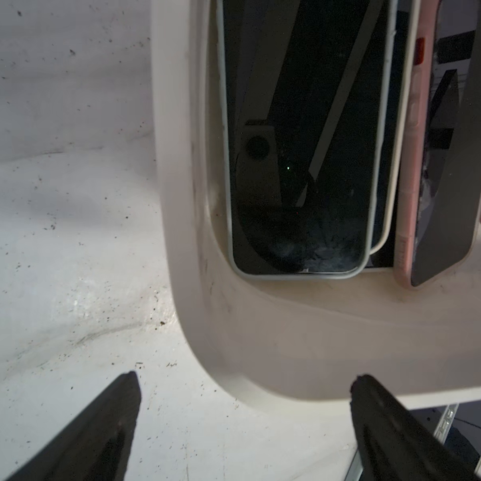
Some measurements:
- How far must the fingertips go to be at the white-cased phone at pixel x=303, y=145, in inches?
= 4.0
